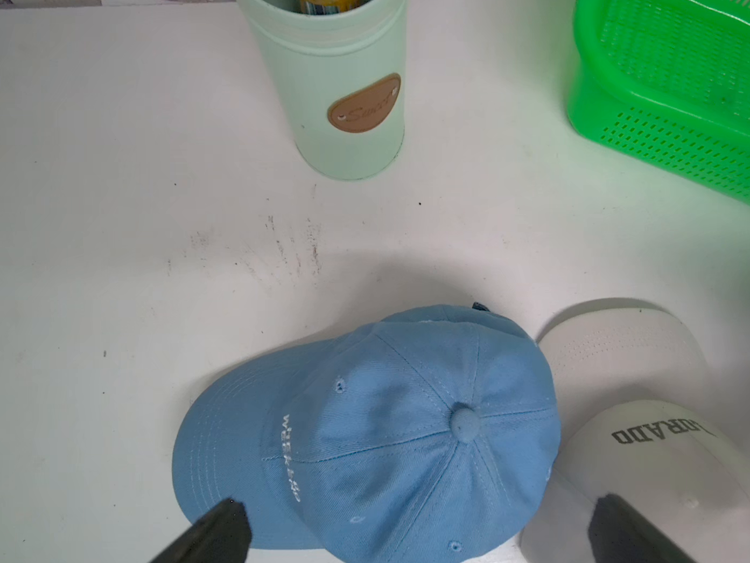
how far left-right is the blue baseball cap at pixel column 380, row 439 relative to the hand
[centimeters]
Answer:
left 2.3
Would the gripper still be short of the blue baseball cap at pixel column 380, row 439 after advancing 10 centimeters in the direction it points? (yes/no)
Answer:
No
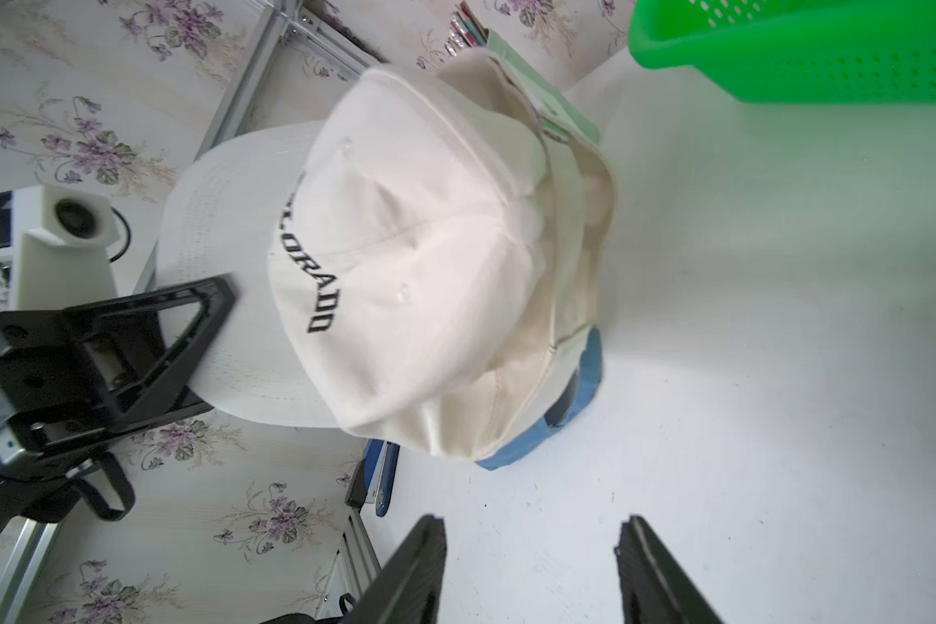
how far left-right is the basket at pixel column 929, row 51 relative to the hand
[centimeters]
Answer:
right 16.7
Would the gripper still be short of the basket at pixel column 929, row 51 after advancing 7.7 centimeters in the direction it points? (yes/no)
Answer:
Yes
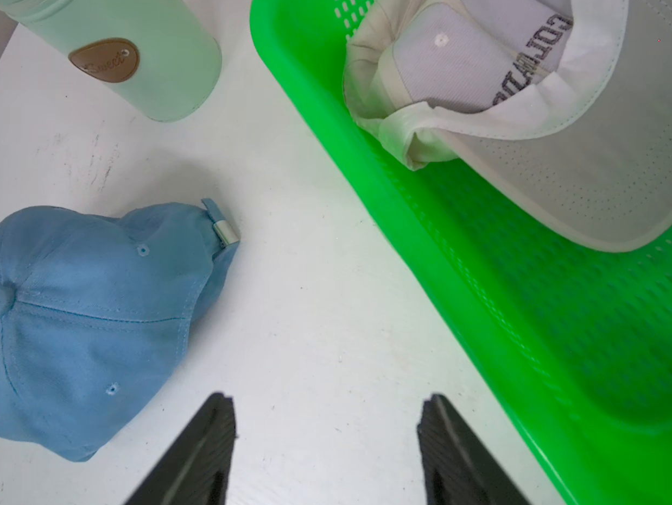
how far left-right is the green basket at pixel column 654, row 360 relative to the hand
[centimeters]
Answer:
right 18.1
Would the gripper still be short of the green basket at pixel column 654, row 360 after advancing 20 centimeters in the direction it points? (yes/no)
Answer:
No
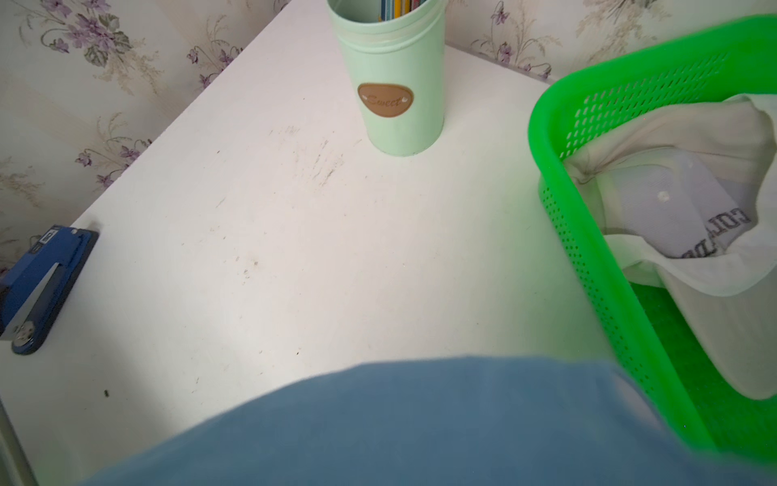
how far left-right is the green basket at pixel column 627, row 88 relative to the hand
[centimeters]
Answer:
right 21.2
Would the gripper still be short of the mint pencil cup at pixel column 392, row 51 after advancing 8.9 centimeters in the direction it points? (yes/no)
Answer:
Yes
